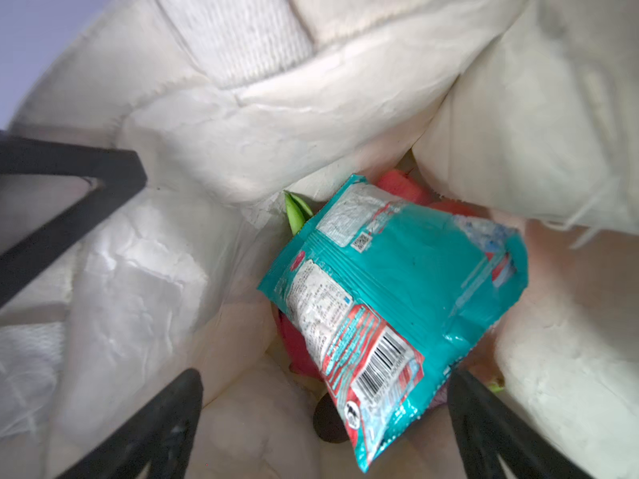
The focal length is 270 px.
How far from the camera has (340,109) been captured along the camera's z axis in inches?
4.26

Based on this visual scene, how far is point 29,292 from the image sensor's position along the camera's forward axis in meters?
0.115

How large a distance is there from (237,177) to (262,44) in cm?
8.7

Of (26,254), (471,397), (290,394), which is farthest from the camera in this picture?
(290,394)

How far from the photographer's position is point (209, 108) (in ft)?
0.347

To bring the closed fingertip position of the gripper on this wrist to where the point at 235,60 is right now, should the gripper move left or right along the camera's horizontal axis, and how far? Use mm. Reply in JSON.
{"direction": "left", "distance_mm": 27}

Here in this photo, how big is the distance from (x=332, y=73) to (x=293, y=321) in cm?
15.5

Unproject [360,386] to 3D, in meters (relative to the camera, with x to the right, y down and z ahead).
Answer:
(0.022, 0.072, 0.143)

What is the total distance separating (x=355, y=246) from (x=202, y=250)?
0.096m

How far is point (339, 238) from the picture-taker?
7.17 inches

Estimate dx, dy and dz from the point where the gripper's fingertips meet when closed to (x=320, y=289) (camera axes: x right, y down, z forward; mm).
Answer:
(0, -17, 80)

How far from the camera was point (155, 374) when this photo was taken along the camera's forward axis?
0.488ft

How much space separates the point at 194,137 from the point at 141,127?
2.0 centimetres

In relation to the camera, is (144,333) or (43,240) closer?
(43,240)

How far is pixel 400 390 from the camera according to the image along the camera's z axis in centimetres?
13.1

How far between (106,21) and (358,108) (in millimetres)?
87

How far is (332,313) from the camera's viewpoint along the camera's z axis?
16.6 centimetres

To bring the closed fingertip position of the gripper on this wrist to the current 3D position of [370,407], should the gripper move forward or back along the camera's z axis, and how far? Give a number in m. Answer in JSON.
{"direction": "forward", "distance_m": 0.042}

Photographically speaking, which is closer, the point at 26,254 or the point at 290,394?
the point at 26,254

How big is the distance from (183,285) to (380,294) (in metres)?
0.114

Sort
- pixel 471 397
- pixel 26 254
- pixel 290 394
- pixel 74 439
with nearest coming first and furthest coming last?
pixel 471 397 < pixel 26 254 < pixel 74 439 < pixel 290 394

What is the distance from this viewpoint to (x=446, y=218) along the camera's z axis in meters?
0.157

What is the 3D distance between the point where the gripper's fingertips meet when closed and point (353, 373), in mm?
59

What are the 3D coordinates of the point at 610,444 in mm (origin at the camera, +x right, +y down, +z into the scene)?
(151, 100, 140)

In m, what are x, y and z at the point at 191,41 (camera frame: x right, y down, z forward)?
(-0.039, -0.057, 0.081)

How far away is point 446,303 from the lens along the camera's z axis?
0.439 feet

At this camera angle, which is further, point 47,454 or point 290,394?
point 290,394
